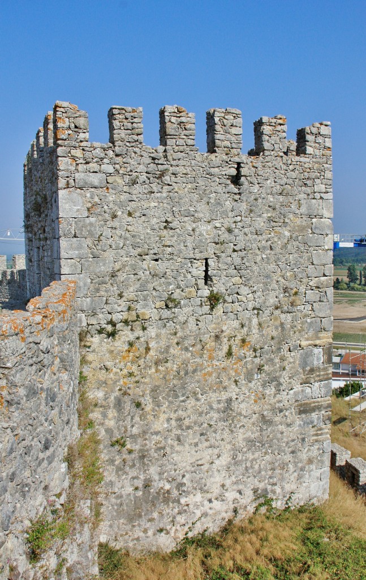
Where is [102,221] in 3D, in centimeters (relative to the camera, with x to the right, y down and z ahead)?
(-113, -96, 653)

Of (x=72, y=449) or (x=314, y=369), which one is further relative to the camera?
(x=314, y=369)

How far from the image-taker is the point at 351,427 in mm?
14961

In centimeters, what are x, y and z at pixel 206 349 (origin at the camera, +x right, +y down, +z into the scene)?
(36, 93, 722)

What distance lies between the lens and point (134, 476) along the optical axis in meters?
6.85

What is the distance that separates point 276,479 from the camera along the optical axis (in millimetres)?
7895

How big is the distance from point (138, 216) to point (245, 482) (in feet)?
15.3

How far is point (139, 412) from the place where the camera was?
684 centimetres

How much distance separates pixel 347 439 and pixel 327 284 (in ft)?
25.3

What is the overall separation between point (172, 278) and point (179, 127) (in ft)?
7.32

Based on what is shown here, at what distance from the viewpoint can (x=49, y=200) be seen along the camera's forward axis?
7.10 meters

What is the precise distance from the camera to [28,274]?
10258 millimetres

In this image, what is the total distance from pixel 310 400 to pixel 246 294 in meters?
2.29

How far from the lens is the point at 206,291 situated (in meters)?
7.16

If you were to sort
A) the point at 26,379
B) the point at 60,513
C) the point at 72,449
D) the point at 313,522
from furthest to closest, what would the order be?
the point at 313,522 > the point at 72,449 > the point at 60,513 > the point at 26,379

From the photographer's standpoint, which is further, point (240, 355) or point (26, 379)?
point (240, 355)

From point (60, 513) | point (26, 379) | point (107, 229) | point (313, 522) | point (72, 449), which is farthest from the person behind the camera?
point (313, 522)

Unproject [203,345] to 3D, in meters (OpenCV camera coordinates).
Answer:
(0.33, 0.86, 7.20)

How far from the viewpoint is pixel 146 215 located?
674 cm

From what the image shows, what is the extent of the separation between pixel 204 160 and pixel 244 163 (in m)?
0.69

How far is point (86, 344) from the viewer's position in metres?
6.49

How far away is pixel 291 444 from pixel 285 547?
1.58 m

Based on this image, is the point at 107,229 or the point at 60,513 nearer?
the point at 60,513
